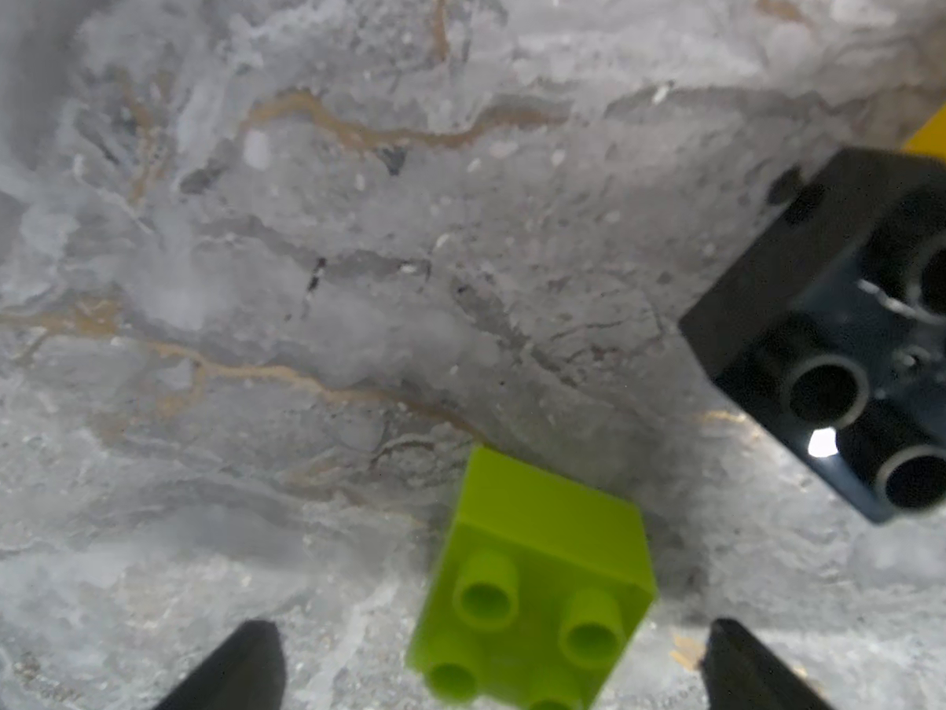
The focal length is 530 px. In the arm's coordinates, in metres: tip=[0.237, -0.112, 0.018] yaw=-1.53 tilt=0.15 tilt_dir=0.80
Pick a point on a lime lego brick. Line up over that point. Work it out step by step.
Lime lego brick: at (542, 590)
Where the gripper would land: (494, 658)
Error right in the image ≈ 0.008 m
Error up in the image ≈ 0.024 m
Image right, in the arm's axes = (cos(yaw), sin(yaw)) = (cos(-1.53), sin(-1.53)) = (0.041, -0.999)
Image up, in the arm's axes = (-sin(yaw), cos(yaw)) = (0.999, 0.041)
Move = error right * image right + error up * image up = 0.008 * (0.041, -0.999) + 0.024 * (0.999, 0.041) = (0.024, -0.007) m
Target = tip + move = (0.237, -0.112) + (0.024, -0.007) = (0.261, -0.119) m
Length of the move = sqrt(0.024^2 + (-0.007)^2) = 0.025 m
Lined up before moving (within 0.02 m)? 0.025 >= 0.02, so no
